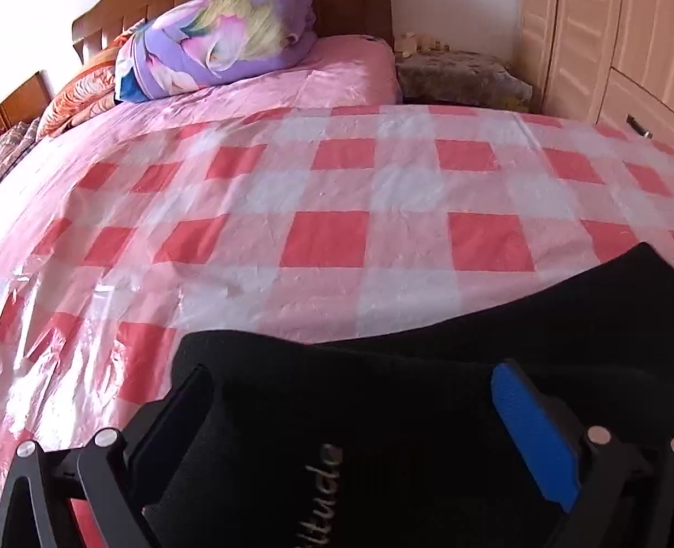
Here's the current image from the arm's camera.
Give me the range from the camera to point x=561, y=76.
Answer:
Somewhere near 0.878 m.
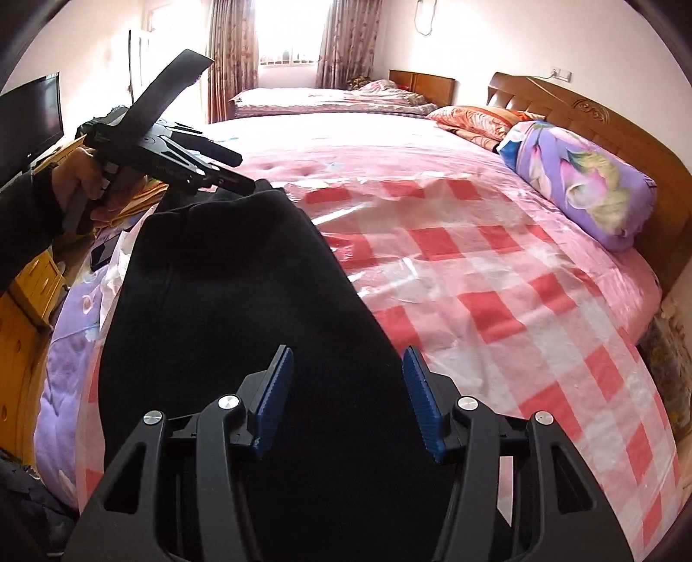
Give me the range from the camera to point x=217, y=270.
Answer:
Somewhere near 0.206 m.
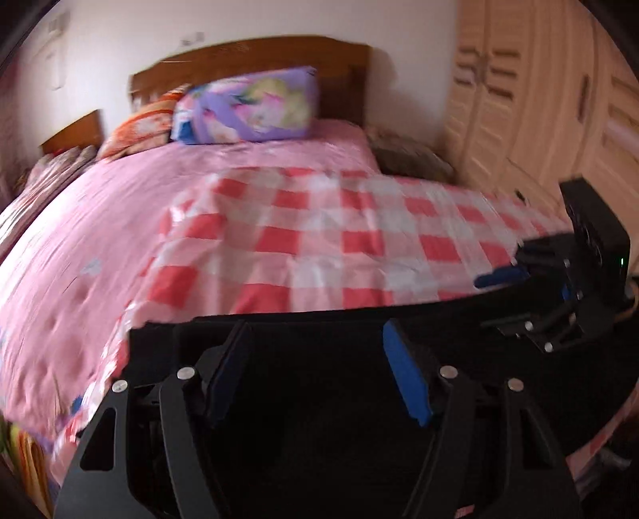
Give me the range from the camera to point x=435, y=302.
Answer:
Somewhere near 0.242 m.
